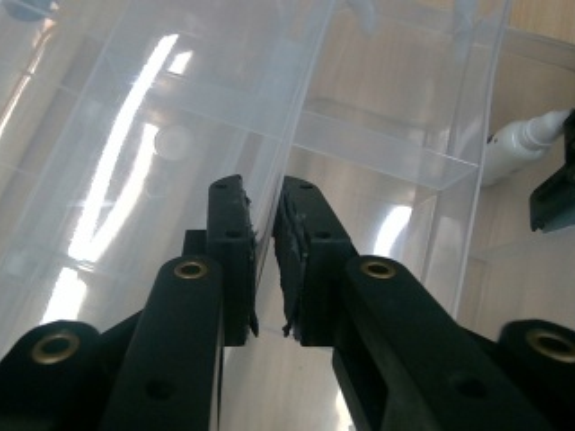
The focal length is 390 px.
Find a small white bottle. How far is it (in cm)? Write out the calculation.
Location: (518, 144)
Opposite edges: (511, 122), (532, 160)
Size in pixels = √((532 - 511)² + (160 - 122)²) = 43 px
Real size ≈ 2.8 cm
Depth = focal length · real size / size in pixels = 390 · 2.8 / 43 = 25.4 cm
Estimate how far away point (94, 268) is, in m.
0.28
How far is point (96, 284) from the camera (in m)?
0.28
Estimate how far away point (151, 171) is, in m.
0.30
